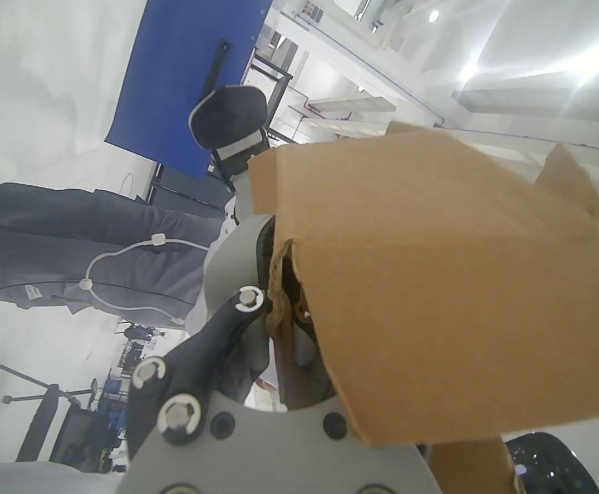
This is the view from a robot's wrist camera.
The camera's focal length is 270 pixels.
**Question:** Determine whether the surface at (12,194) is positioned farther from the camera than the surface at (18,233).
**Answer:** Yes

**Question:** I want to know how far the surface at (14,104) is from the camera. (in cm)
**Answer:** Around 19.8 centimetres

**Question:** If I'm looking through this camera, how far away is the surface at (168,105) in cm?
**Answer:** Around 49.3 centimetres

**Question:** What's the camera depth reading for the surface at (391,64) in cm?
**Answer:** Around 506.7 centimetres

